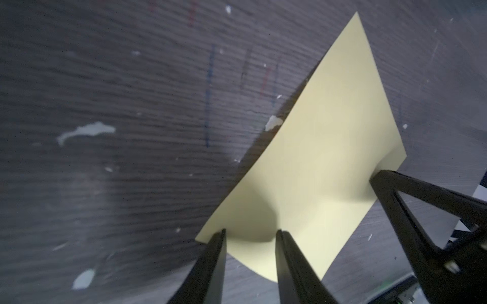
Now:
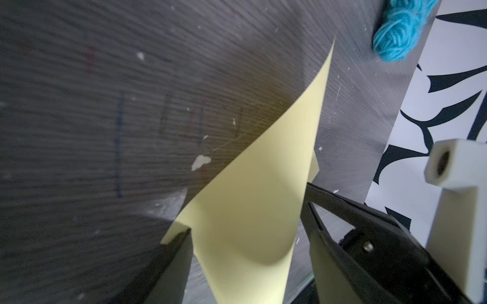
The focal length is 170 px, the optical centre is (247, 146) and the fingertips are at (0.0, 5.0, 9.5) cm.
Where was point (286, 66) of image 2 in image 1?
[367, 17]
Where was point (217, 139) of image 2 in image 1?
[289, 100]
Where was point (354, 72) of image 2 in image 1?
[460, 24]
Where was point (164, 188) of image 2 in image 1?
[241, 144]
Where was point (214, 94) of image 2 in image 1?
[289, 50]
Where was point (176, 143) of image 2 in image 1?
[253, 100]
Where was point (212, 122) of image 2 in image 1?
[286, 81]
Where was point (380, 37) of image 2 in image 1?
out of view
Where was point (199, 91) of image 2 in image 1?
[276, 46]
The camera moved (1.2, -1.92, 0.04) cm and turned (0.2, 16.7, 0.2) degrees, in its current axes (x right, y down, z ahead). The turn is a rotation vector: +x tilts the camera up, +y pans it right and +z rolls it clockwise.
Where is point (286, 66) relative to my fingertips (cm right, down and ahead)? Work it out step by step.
In image 1: (367, 17)
Lens distortion: small
Without the rotation = (367, 17) rotated by (-0.2, -16.7, -0.2) degrees = (303, 35)
Parallax in y = 35 - 66 = -31 px
Pixels from centre = 35 - 146 = -111 px
Depth = (focal length · move down - pixels from centre · move ahead) / parallax = (170 · (-1.92) - (-111) · 0.04) / (-31) = (-326.4 - (-4.44)) / (-31) = -321.96 / (-31) = 10.4 cm
Right of the camera ≈ 2.4 cm
Down from the camera ≈ -4.6 cm
Offset = (right, down, depth) - fingertips = (2.4, -4.6, 10.4) - (0.0, 5.0, 9.5) = (2.4, -9.6, 0.9) cm
Would the fingertips close on that exact spot? no
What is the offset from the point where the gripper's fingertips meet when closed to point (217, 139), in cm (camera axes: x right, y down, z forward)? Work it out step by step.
In image 1: (289, 100)
Lens distortion: small
Without the rotation = (289, 100) rotated by (-0.2, -16.7, -0.2) degrees = (238, 102)
Parallax in y = 102 - 139 = -37 px
Pixels from centre = 102 - 146 = -44 px
Depth = (focal length · move down - pixels from centre · move ahead) / parallax = (170 · (-1.92) - (-44) · 0.04) / (-37) = (-326.4 - (-1.76)) / (-37) = -324.64 / (-37) = 8.8 cm
Right of the camera = (x - centre x) · depth / focal length = (217 - 247) · 8.8 / 170 = -1.6 cm
Down from the camera = (y - centre y) · depth / focal length = (139 - 146) · 8.8 / 170 = -0.4 cm
Offset = (right, down, depth) - fingertips = (-1.6, -0.4, 8.8) - (0.0, 5.0, 9.5) = (-1.6, -5.4, -0.7) cm
Would the fingertips close on that exact spot? no
